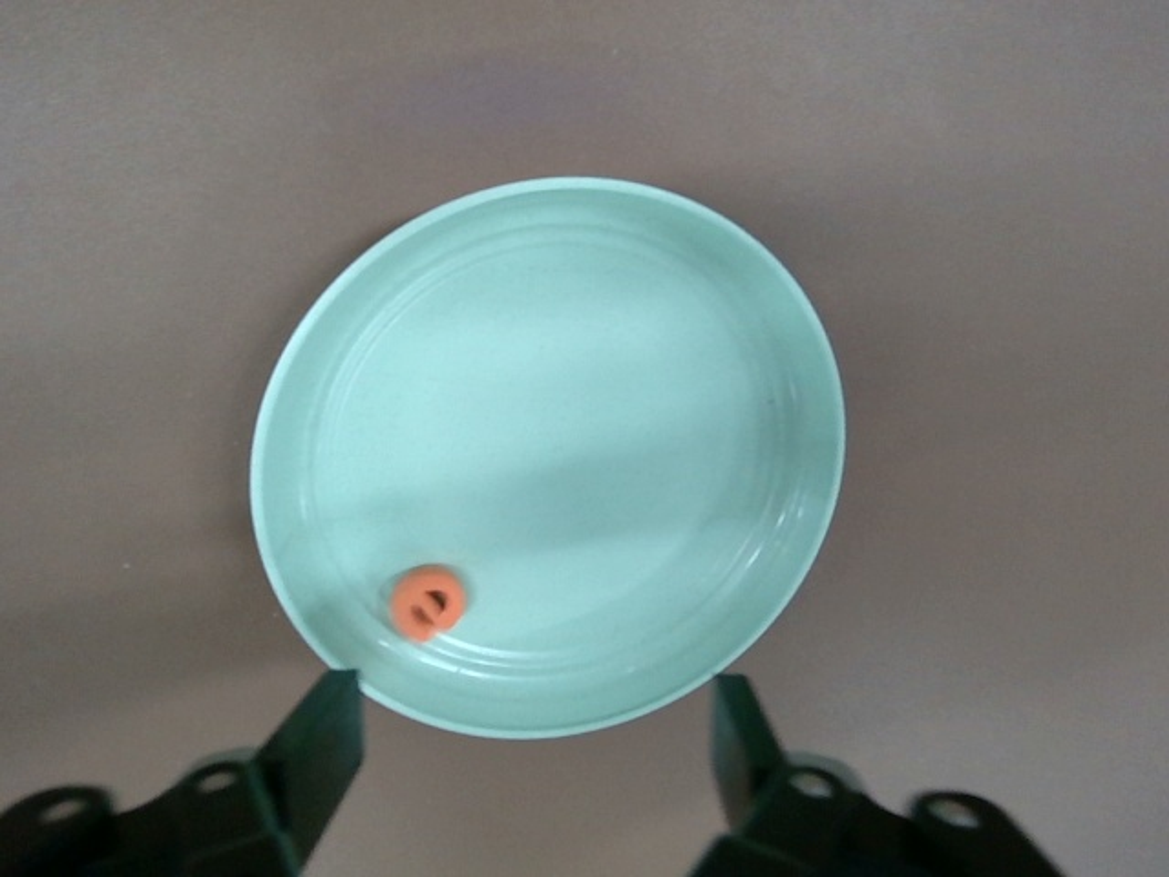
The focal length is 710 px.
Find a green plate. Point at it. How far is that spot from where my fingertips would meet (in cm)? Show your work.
Where the fingertips would meet: at (542, 698), depth: about 16.4 cm
Green plate: at (548, 401), depth: about 24.2 cm
Ahead = object depth - fingertip depth = 24.2 - 16.4 = 7.8 cm
Right of the fingertips: about -0.3 cm
Down from the fingertips: about -7.3 cm
Straight-line distance = sqrt(ahead^2 + right^2 + down^2) = sqrt(7.8^2 + (-0.3)^2 + (-7.3)^2) = 10.7 cm
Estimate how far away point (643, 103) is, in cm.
22.1
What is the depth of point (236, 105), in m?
0.197
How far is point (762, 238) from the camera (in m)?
0.245
